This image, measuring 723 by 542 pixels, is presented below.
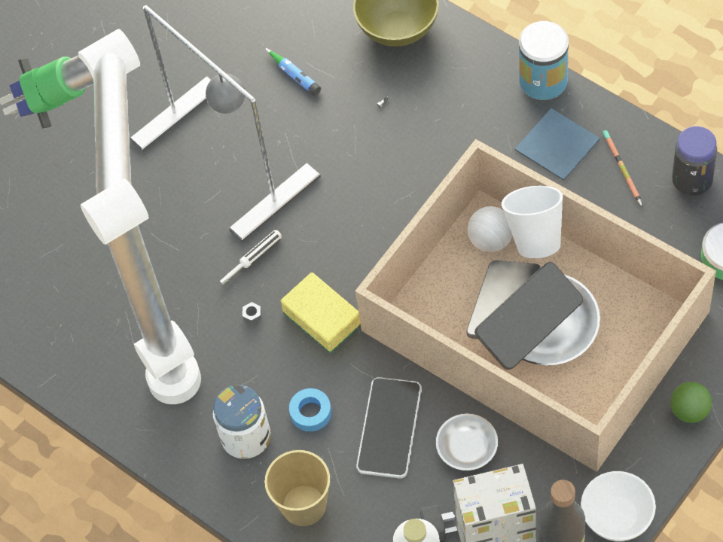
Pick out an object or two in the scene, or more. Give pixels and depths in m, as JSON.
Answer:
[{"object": "sponge", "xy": [321, 312], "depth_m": 2.890}, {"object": "bowl", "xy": [466, 442], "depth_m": 2.811}]

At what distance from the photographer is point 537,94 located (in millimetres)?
3071

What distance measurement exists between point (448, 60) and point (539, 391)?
58.9 cm

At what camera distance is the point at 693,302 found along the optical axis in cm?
276.1

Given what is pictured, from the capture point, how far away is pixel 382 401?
2.85 meters

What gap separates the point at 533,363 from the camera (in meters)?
2.86

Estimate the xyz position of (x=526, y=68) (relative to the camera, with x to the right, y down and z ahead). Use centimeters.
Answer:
(24.7, -30.5, 302.8)

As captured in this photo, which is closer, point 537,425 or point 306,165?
point 537,425

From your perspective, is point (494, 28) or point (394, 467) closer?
point (394, 467)

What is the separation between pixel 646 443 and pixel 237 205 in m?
0.71

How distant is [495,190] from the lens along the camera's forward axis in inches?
117.31

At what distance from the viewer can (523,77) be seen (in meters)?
3.06

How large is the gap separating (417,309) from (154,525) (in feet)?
3.20

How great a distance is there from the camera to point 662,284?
9.470 feet

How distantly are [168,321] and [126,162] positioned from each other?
28.0 cm

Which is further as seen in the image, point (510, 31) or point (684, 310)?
point (510, 31)

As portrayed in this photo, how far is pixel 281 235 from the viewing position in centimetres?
299.3

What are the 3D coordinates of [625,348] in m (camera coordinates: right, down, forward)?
(0.375, 0.110, 2.865)
